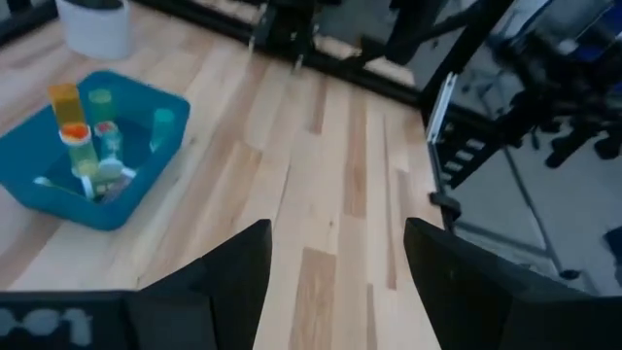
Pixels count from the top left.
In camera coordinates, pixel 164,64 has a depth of 554 millimetres.
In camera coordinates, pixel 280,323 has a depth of 342 millimetres.
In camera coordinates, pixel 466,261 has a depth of 72 millimetres.
